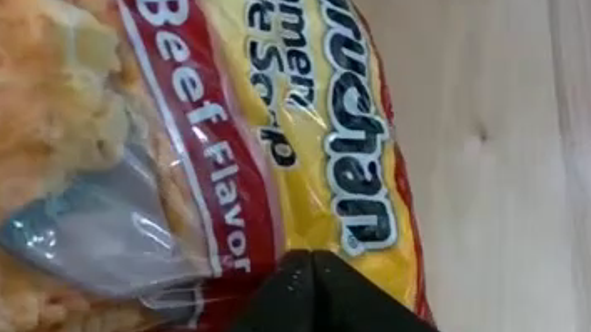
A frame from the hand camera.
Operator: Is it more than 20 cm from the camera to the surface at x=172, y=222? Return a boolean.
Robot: false
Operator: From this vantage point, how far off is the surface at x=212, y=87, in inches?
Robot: 4.7 in
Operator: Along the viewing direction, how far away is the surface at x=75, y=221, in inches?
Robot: 4.1 in
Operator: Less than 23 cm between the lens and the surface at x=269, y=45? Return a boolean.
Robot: true
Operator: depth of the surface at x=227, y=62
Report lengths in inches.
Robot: 4.8 in
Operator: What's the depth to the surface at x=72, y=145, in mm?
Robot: 106 mm
